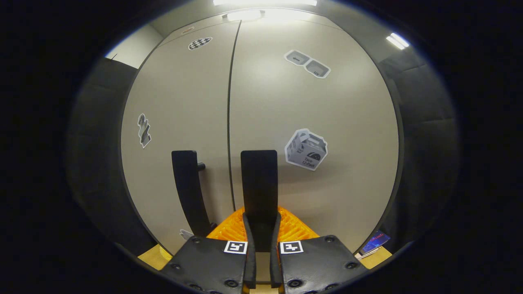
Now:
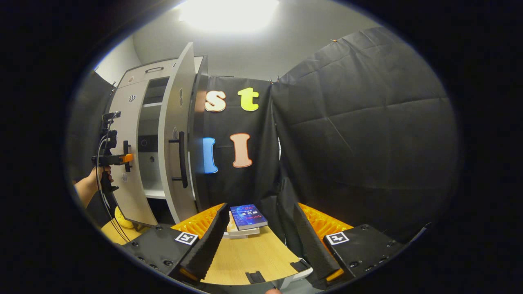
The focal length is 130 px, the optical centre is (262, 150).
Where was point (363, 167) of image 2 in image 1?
out of view
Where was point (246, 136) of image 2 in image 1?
hidden
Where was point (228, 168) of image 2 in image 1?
hidden
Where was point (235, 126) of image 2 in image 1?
hidden
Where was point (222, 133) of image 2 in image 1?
hidden
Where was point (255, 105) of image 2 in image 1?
hidden
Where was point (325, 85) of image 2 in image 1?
out of view
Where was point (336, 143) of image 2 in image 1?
out of view
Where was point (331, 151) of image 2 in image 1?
out of view
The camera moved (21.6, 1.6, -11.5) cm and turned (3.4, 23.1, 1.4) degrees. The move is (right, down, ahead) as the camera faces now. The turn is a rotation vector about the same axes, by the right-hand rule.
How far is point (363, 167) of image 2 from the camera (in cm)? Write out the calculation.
Same point in image 1: out of view, so can't triangulate
Depth by eye ≈ 23.8 cm
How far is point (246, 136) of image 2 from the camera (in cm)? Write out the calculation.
Same point in image 1: hidden, so can't triangulate
Depth by eye ≈ 54.8 cm
